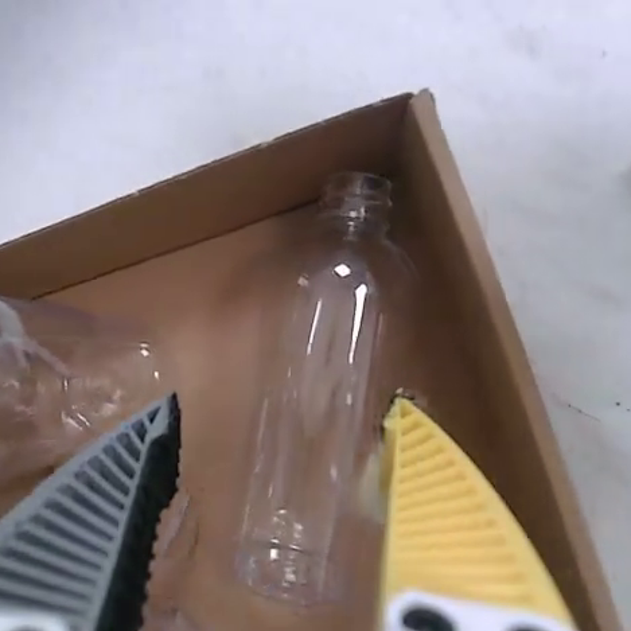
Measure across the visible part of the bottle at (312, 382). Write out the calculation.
Real size ≈ 13.2 cm
Opposite edges: (267, 595), (357, 174)
Size in the image = √((357 - 267)² + (595 - 174)²) = 431 px
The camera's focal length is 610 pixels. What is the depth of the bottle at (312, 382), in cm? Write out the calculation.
Depth = focal length · real size / size in the image = 610 · 13.2 / 431 = 18.7 cm
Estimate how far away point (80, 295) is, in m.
0.215
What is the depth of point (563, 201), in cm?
17.5
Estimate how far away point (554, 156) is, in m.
0.177
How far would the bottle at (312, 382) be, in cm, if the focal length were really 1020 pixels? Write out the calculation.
Depth = focal length · real size / size in the image = 1020 · 13.2 / 431 = 31.2 cm
